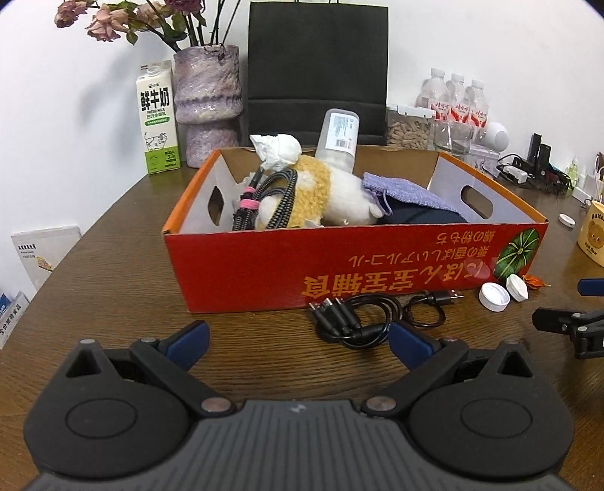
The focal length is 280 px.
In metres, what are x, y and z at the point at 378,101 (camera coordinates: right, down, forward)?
(0.145, -0.277, 0.451)

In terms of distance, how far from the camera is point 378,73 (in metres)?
0.420

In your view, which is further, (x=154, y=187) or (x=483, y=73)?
(x=483, y=73)

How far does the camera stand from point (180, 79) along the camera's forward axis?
0.406 metres

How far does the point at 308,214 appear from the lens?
0.244 m

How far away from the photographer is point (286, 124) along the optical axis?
18.75 inches

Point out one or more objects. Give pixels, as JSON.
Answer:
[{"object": "black cable", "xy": [372, 315]}]

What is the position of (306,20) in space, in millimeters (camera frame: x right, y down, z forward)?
(12, -408, 372)

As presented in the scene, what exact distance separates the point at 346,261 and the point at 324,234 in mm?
27

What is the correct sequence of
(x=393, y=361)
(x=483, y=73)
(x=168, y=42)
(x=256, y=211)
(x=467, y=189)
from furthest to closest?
(x=483, y=73)
(x=168, y=42)
(x=467, y=189)
(x=256, y=211)
(x=393, y=361)

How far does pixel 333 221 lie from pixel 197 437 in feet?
0.843

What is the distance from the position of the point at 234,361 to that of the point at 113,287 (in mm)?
151

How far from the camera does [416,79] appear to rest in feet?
1.719

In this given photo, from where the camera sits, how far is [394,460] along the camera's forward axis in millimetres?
40

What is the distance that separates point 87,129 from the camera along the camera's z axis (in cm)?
52.1

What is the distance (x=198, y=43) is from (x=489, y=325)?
578 millimetres

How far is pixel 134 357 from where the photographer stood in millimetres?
79

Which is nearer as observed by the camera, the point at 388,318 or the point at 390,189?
the point at 388,318
